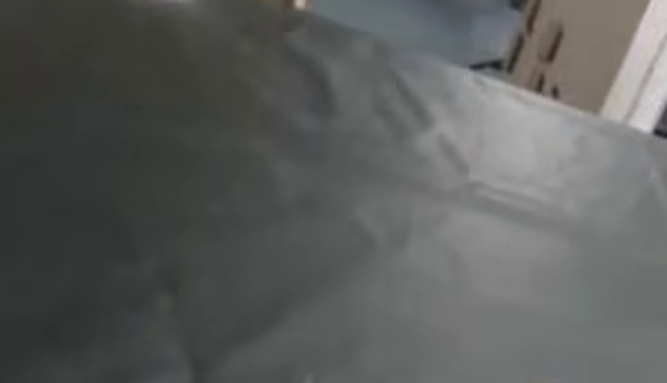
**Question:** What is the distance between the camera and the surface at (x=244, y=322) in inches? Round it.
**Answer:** 14 inches

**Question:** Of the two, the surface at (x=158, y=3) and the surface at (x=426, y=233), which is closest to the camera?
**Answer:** the surface at (x=426, y=233)

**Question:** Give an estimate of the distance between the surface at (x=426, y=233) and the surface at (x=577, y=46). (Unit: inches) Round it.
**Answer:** 46 inches

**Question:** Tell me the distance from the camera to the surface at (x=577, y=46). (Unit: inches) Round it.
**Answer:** 58 inches

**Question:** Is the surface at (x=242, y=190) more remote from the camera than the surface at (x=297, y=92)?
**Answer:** no

